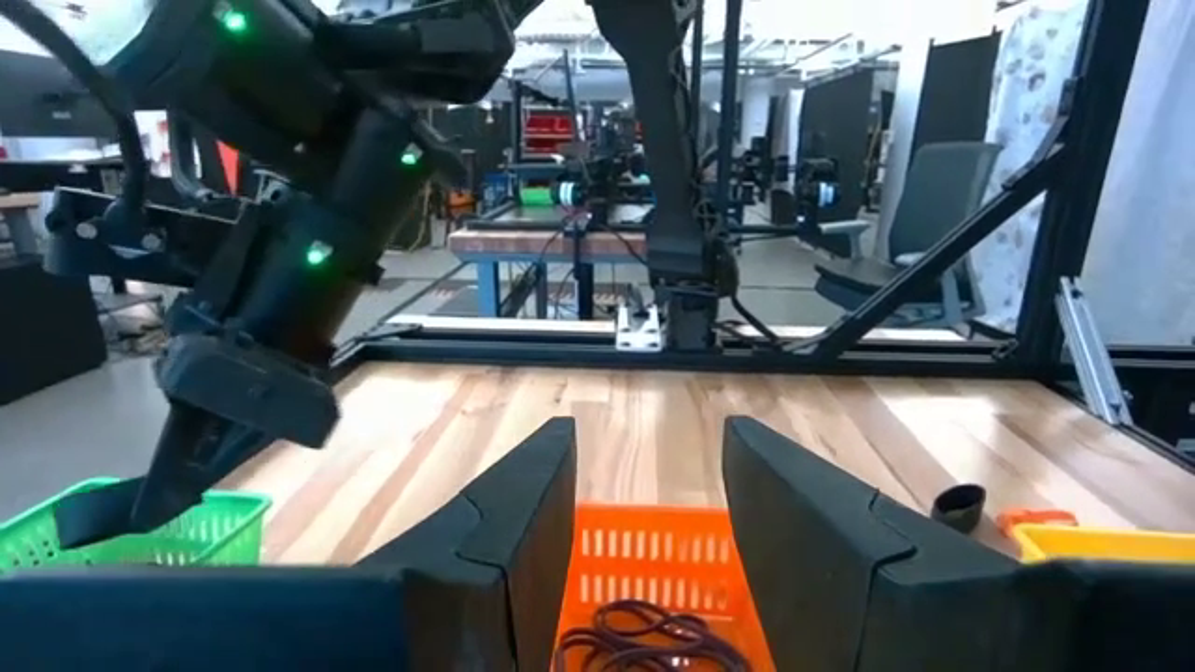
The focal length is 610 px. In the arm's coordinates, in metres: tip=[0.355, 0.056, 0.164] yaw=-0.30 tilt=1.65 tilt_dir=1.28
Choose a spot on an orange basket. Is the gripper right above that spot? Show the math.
Orange basket: pixel (654, 551)
Spot straight below the gripper: below the picture
Gap right in the picture ≈ 0.015 m
Gap up in the picture ≈ 0.166 m
Picture right, in the arm's axes = (cos(yaw), sin(yaw)) = (cos(-0.30), sin(-0.30)) = (0.955, -0.296)
Picture up, in the arm's axes = (-sin(yaw), cos(yaw)) = (0.296, 0.955)
Move = gap right · picture right + gap up · picture up = 0.015 · (0.955, -0.296) + 0.166 · (0.296, 0.955) = (0.063, 0.154) m
Target = tip + move = (0.355, 0.056) + (0.063, 0.154) = (0.418, 0.210) m
Length of the move = √(0.063² + 0.154²) = 0.166 m
Lined up (within 0.02 m)? 0.166 ≥ 0.02, so no
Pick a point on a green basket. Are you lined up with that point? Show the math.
Green basket: pixel (221, 544)
Spot straight below the gripper: below the picture
Gap right in the picture ≈ -0.191 m
Gap up in the picture ≈ 0.145 m
Picture right, in the arm's axes = (cos(yaw), sin(yaw)) = (cos(-0.30), sin(-0.30)) = (0.955, -0.296)
Picture up, in the arm's axes = (-sin(yaw), cos(yaw)) = (0.296, 0.955)
Move = gap right · picture right + gap up · picture up = -0.191 · (0.955, -0.296) + 0.145 · (0.296, 0.955) = (-0.139, 0.195) m
Target = tip + move = (0.355, 0.056) + (-0.139, 0.195) = (0.216, 0.251) m
Length of the move = √((-0.139)² + 0.195²) = 0.239 m
Lined up (within 0.02 m)? 0.239 ≥ 0.02, so no
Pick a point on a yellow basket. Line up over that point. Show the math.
Yellow basket: pixel (1048, 542)
Spot straight below the gripper: below the picture
Gap right in the picture ≈ 0.202 m
Gap up in the picture ≈ 0.152 m
Picture right, in the arm's axes = (cos(yaw), sin(yaw)) = (cos(-0.30), sin(-0.30)) = (0.955, -0.296)
Picture up, in the arm's axes = (-sin(yaw), cos(yaw)) = (0.296, 0.955)
Move = gap right · picture right + gap up · picture up = 0.202 · (0.955, -0.296) + 0.152 · (0.296, 0.955) = (0.238, 0.085) m
Target = tip + move = (0.355, 0.056) + (0.238, 0.085) = (0.593, 0.141) m
Length of the move = √(0.238² + 0.085²) = 0.253 m
Lined up to begin with (within 0.02 m)? 0.253 ≥ 0.02, so no
